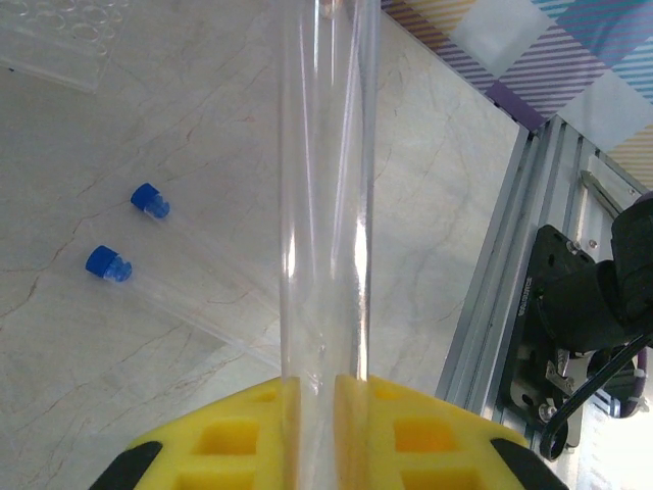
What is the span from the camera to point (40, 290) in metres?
0.21

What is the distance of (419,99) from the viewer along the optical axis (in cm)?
41.8

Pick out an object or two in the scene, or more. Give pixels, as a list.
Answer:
- clear plastic well plate (50,35)
- clear test tube (321,194)

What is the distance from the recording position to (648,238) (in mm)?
252

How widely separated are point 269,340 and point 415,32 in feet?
1.59

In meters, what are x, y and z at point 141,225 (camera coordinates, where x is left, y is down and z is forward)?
(0.109, -0.013, 0.242)

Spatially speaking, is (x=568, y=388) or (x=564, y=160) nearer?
(x=568, y=388)

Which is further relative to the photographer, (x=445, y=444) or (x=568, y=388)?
(x=568, y=388)

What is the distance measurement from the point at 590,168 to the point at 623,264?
292 millimetres

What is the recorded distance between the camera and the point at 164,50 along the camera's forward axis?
0.31 metres

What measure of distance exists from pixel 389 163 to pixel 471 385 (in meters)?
0.19

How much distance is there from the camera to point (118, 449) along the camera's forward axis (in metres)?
0.19

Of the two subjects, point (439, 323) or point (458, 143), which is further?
point (458, 143)

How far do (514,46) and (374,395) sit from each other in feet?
1.83

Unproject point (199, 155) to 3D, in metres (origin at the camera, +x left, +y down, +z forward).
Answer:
(0.085, -0.064, 0.280)

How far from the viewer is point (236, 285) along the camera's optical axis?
25.0cm

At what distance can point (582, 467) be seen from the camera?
0.985ft

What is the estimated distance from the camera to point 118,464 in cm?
5.7
